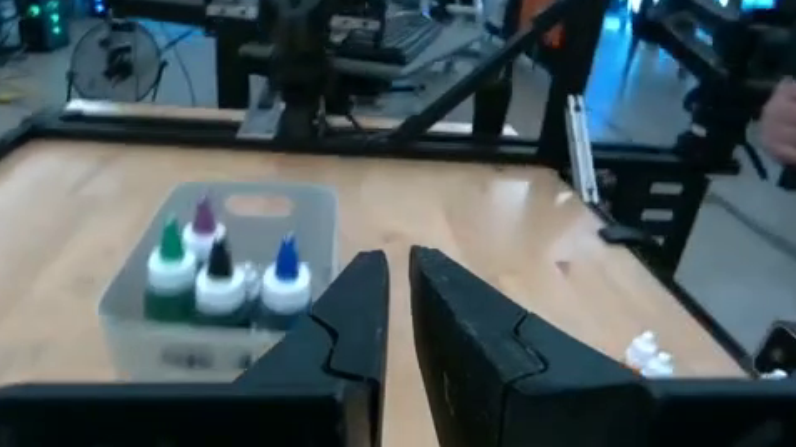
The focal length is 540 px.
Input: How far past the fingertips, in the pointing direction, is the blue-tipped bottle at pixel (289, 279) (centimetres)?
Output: 17.3
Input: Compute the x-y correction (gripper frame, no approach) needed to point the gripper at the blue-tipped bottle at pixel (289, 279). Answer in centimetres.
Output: left 4.1, down 11.0
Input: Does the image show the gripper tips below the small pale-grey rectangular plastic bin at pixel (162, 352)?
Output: nope
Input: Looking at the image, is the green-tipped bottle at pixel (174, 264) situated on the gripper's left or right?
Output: left
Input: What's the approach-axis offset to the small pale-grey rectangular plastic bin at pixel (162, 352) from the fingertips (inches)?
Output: 5.7
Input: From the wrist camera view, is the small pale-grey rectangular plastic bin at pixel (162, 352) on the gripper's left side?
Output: yep
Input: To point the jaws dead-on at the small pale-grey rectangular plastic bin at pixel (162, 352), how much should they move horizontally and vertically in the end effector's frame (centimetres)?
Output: left 10.9, down 13.9
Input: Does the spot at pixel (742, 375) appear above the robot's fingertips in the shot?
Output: nope
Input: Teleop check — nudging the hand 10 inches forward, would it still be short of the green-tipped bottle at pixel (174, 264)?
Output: nope
